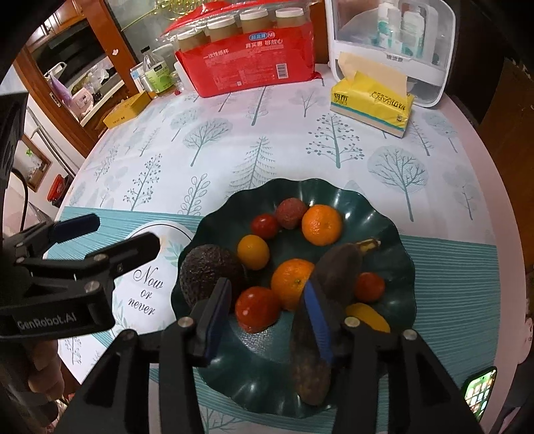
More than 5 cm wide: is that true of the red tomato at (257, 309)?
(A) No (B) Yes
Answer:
(A)
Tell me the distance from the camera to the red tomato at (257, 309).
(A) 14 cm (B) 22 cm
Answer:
(A)
